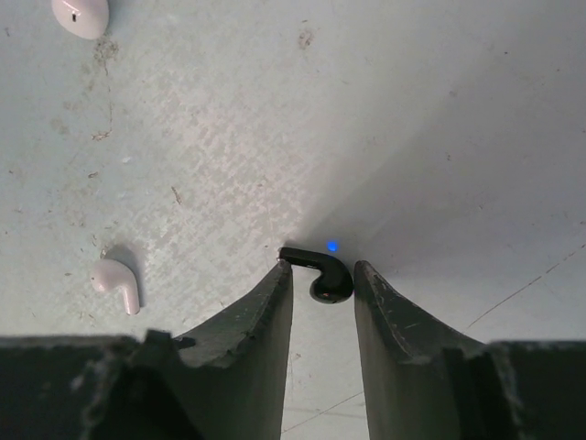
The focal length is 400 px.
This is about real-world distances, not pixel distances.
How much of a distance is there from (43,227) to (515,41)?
0.663ft

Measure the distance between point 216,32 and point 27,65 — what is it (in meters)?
0.077

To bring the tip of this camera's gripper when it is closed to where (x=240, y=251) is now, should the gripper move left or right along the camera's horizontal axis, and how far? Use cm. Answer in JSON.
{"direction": "left", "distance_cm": 3.2}

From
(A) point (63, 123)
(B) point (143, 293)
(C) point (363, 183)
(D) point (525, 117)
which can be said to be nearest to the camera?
(D) point (525, 117)

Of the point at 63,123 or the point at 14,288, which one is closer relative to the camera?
the point at 63,123

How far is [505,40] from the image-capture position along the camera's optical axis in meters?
0.102

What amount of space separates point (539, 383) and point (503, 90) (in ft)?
0.331

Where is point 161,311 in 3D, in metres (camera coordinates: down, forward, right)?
(0.043, 0.193, -0.062)

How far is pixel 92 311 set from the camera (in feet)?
0.681

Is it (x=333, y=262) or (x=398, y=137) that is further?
(x=333, y=262)

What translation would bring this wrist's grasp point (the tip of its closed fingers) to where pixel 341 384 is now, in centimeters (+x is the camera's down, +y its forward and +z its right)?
(5.8, 3.3, 1.1)

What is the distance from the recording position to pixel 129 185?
0.163m

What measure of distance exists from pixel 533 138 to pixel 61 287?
21.7 centimetres

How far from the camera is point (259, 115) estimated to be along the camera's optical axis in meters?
0.133

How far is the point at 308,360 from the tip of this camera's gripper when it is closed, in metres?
0.056

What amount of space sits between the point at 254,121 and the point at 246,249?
0.053 meters

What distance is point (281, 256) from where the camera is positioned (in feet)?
0.504

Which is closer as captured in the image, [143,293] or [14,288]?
[143,293]

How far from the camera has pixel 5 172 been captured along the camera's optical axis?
0.179 m

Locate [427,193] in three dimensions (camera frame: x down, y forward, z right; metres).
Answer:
(-0.009, 0.128, 0.045)

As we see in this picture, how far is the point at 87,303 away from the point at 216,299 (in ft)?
0.246

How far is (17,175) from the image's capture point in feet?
0.584

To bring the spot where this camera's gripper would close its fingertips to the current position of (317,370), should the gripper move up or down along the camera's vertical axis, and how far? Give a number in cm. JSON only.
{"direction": "down", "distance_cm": 5.2}

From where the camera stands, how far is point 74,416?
32mm

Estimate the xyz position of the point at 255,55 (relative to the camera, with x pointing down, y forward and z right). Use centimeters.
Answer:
(-5.1, 12.4, -1.2)

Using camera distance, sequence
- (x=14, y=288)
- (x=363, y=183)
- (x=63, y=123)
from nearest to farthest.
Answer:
(x=363, y=183) → (x=63, y=123) → (x=14, y=288)

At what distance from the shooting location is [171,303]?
7.43 inches
